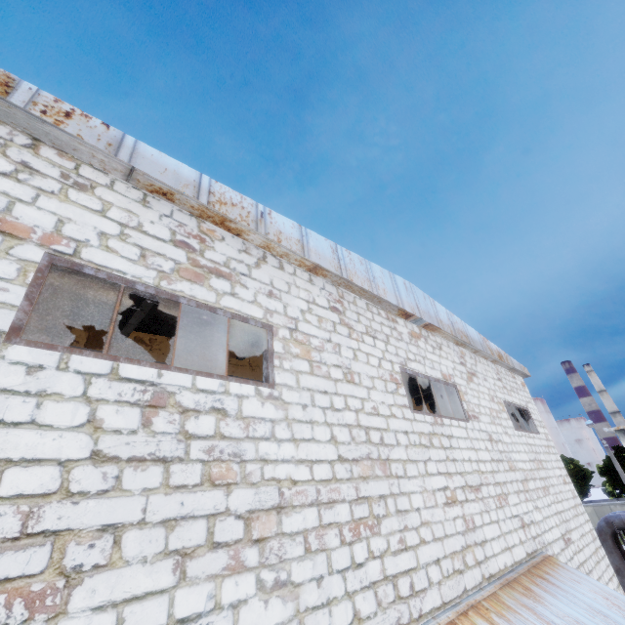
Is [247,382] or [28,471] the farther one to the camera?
[247,382]

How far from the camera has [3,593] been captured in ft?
6.90

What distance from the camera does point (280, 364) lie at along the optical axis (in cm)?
472

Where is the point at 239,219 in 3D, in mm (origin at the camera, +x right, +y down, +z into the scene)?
(-1202, -1541, 5164)

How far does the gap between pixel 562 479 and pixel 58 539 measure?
1506cm

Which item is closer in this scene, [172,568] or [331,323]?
[172,568]

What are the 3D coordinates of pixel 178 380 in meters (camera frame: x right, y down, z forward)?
(-1.53, 0.77, 3.56)

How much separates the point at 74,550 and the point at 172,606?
3.13ft

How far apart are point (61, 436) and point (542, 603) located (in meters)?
8.05

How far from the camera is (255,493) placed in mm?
3570

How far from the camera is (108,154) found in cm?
399

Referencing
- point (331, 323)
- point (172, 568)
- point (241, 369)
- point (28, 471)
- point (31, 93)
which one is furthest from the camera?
point (241, 369)

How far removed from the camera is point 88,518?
2549mm

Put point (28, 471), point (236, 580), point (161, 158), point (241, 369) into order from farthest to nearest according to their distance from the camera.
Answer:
point (241, 369) > point (161, 158) > point (236, 580) > point (28, 471)

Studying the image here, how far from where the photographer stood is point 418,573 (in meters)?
4.69

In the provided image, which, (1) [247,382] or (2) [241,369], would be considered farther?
(2) [241,369]

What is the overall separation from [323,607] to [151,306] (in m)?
5.79

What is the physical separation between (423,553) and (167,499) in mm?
4232

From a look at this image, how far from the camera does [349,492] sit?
450 cm

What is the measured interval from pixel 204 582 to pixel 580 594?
785cm

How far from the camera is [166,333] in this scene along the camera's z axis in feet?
27.7

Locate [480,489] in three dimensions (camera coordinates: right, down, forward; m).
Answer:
(3.84, 4.04, 7.12)

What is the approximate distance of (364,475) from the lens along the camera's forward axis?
486 centimetres
